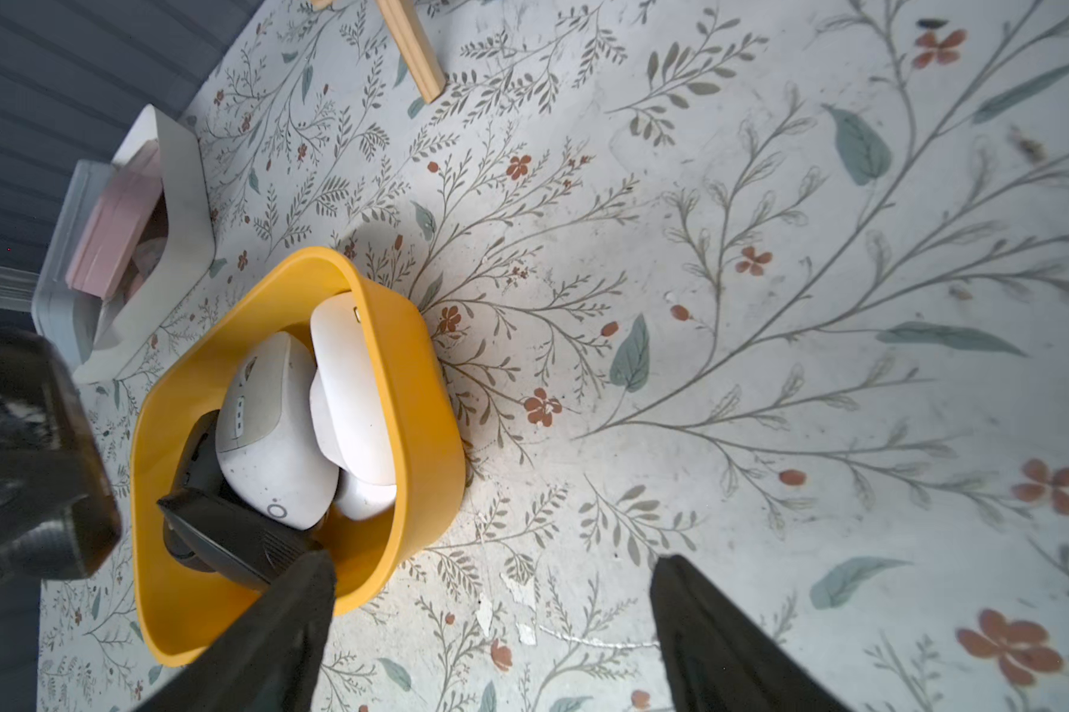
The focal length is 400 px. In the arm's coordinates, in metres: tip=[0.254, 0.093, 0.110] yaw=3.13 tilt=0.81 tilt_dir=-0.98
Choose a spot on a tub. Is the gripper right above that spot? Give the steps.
Tub: pixel (418, 392)
Going straight down, the gripper lands at: (615, 502)
Gap right in the picture: about -0.082 m
Gap up in the picture: about 0.046 m
Picture right, in the arm's axes = (cos(yaw), sin(yaw)) = (cos(3.13), sin(3.13)) = (-1.000, 0.012)
Picture up, in the arm's axes = (-sin(yaw), cos(yaw)) = (-0.012, -1.000)
Move = gap right * picture right + gap up * picture up = -0.082 * (-1.000, 0.012) + 0.046 * (-0.012, -1.000) = (0.081, -0.047) m
New position = tip + move = (0.254, 0.093) + (0.081, -0.047) = (0.335, 0.046) m
Length of the move = sqrt(0.081^2 + (-0.047)^2) = 0.094 m
Lined up (within 0.02 m)? 0.094 >= 0.02, so no
